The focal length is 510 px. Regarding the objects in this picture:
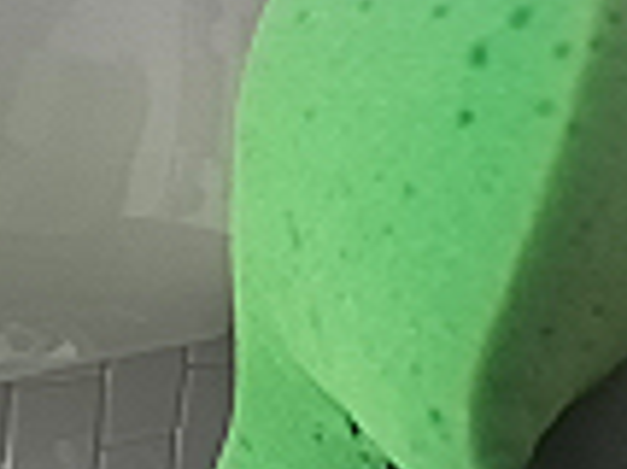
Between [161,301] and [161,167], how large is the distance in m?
0.086

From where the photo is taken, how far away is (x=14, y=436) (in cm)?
47.4

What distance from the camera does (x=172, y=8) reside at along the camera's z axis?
0.920ft

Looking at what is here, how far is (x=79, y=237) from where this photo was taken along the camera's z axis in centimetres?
29.4

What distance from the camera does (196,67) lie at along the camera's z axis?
290 mm

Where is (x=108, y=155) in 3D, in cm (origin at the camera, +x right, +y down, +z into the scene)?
(-11.0, -4.3, 28.6)

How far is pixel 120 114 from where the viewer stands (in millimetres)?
283

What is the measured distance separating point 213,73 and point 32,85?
0.295 feet

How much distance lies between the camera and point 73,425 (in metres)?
0.500

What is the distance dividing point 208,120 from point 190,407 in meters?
0.373

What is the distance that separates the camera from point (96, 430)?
515 mm

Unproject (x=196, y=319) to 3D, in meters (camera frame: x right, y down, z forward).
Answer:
(-0.076, 0.056, 0.345)

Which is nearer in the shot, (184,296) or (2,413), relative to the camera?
(184,296)

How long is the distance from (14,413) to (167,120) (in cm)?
33.2

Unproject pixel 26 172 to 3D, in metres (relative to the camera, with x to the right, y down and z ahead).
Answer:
(-0.147, -0.032, 0.275)

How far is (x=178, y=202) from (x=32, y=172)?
7.4 cm

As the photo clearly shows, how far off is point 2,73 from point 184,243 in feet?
0.405

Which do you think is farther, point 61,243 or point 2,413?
point 2,413

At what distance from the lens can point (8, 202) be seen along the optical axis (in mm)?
275

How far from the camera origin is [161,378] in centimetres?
53.3

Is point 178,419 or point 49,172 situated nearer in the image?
point 49,172
